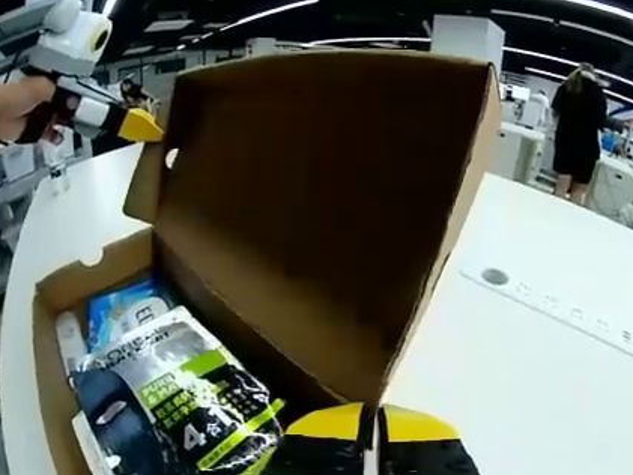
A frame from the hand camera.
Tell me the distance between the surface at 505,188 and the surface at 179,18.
648.1 centimeters
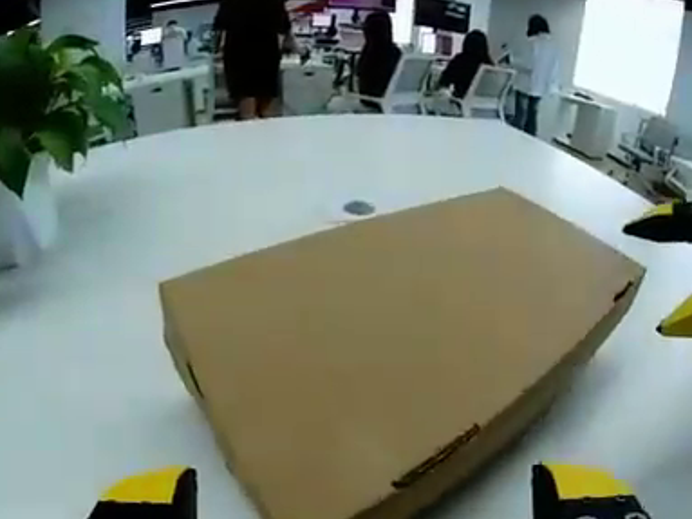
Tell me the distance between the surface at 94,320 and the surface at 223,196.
26.7 centimeters
